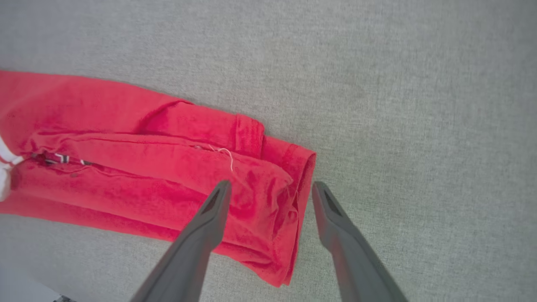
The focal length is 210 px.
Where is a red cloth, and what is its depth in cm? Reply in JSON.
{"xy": [126, 167], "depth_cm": 16.7}
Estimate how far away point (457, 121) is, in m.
0.147
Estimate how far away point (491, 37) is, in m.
0.153
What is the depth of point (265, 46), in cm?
17.5
